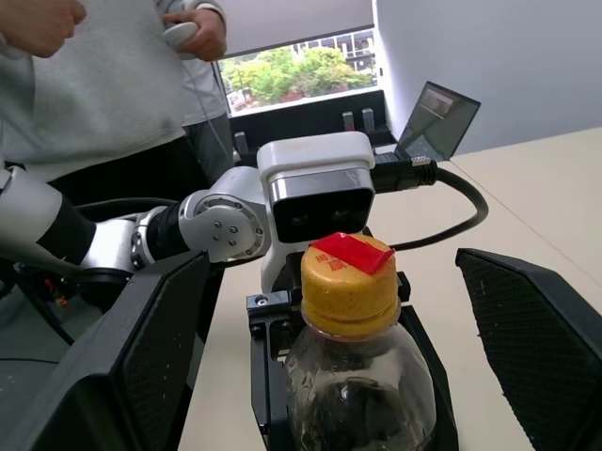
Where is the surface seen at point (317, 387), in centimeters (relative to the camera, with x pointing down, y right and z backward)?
(4.9, 0.6, -11.2)

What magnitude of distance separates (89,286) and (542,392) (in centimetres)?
31.4

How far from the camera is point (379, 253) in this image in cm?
9.7

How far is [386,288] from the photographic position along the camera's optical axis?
0.314ft

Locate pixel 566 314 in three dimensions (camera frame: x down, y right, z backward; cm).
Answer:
(1.6, 4.8, -6.5)

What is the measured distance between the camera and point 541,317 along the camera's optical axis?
0.070 m

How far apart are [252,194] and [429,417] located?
0.187 m

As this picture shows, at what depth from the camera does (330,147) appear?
145 mm

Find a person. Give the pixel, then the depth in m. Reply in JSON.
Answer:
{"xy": [104, 85], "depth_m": 0.581}

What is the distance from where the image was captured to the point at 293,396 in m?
0.119

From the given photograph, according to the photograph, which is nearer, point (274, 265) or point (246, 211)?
point (274, 265)

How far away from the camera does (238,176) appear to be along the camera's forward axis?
0.910 ft

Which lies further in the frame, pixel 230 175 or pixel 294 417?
pixel 230 175

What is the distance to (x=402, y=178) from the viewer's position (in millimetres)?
173

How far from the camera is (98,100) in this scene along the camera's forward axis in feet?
1.900

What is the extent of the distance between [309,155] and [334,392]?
3.30 inches

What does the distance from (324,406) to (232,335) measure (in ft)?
0.995
